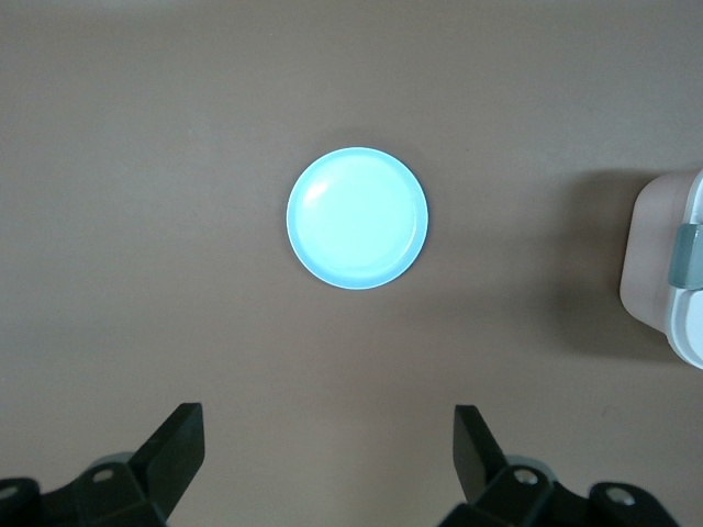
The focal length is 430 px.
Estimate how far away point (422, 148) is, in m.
0.563
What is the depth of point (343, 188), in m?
0.569
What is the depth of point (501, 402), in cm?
61.1
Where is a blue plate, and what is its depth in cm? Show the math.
Pixel: (357, 205)
Opposite edges: (357, 147), (357, 289)
Size in the image = 289 - 147 = 142 px
Actual size ~ 18.6 cm
Distance from the camera = focal length * actual size / size in the image = 430 * 18.6 / 142 = 56.3 cm
